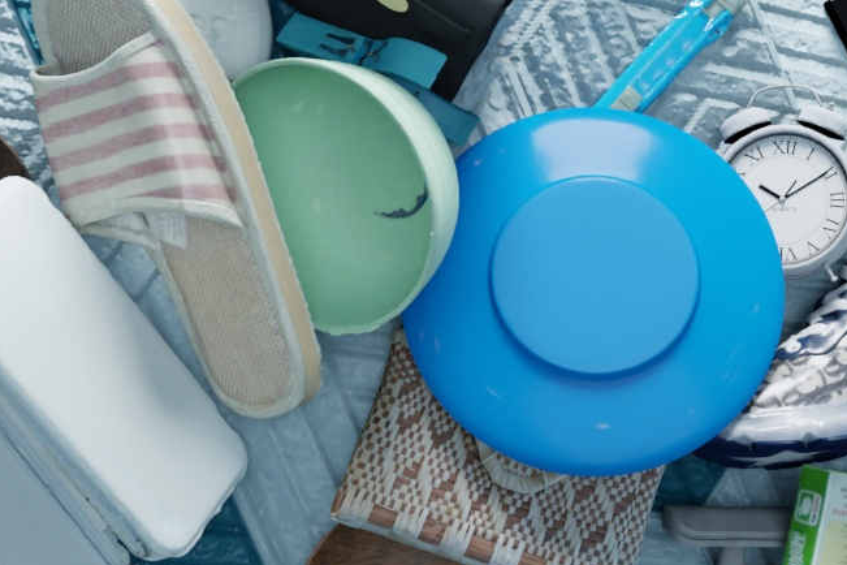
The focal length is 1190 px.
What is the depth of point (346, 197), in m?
0.618
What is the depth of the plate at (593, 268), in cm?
68.6
